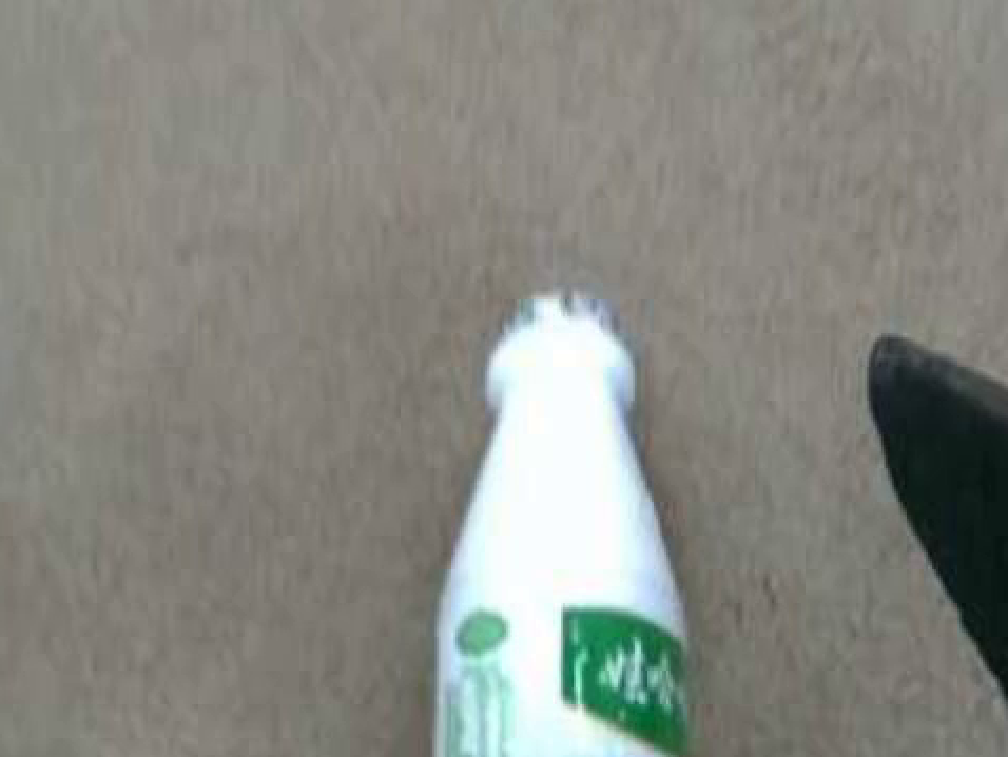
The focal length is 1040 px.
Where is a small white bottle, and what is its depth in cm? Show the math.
Pixel: (568, 724)
Endpoints: (438, 670), (689, 665)
Size in the image = sqrt((689 - 438)^2 + (670 - 665)^2) = 251 px
Actual size ≈ 4.8 cm
Distance from the camera = focal length * actual size / size in the image = 1040 * 4.8 / 251 = 19.9 cm
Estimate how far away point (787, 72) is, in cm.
27.0
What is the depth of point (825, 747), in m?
0.211
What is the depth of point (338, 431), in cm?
24.6
